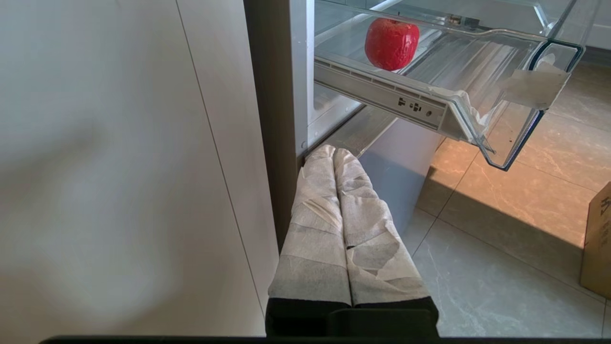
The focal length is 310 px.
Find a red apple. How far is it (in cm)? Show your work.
Pixel: (393, 36)
Endpoints: (365, 39), (415, 51)
Apparent span = √((415 − 365)² + (51 − 39)²) = 51 px
Real span ≈ 7.3 cm
Distance from the camera = focal length × real span ÷ apparent span = 310 × 7.3 ÷ 51 = 44.4 cm
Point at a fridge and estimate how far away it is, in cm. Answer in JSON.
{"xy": [425, 98], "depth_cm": 33.0}
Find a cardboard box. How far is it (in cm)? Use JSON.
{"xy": [601, 216], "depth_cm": 117.2}
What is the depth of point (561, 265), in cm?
114.5
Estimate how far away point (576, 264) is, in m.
1.15
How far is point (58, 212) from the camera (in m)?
0.21
